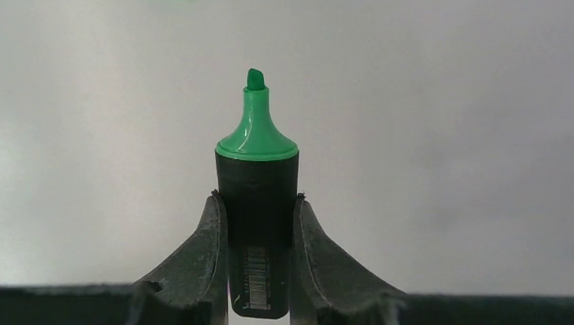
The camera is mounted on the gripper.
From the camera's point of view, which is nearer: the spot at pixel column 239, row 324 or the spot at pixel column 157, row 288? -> The spot at pixel column 157, row 288 is in front.
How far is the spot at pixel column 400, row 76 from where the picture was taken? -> 257 mm from the camera.
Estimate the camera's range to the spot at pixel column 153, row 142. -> Close to 264 mm.
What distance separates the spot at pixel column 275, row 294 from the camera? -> About 147 mm from the camera.
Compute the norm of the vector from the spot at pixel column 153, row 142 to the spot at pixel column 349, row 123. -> It's about 128 mm.
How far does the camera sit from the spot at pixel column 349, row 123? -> About 261 mm from the camera.
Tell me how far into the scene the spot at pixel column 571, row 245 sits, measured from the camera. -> About 266 mm from the camera.
